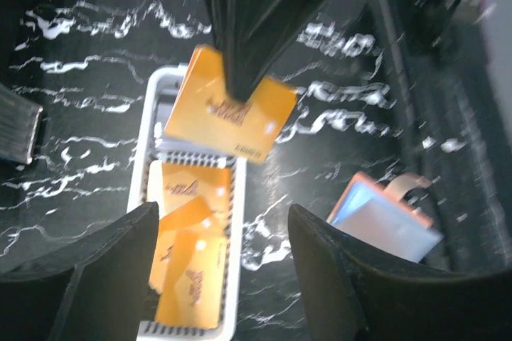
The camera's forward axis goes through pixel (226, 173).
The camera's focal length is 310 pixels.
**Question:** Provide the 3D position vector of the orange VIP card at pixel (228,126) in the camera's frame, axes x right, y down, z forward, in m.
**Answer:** 0.002, -0.031, 0.199

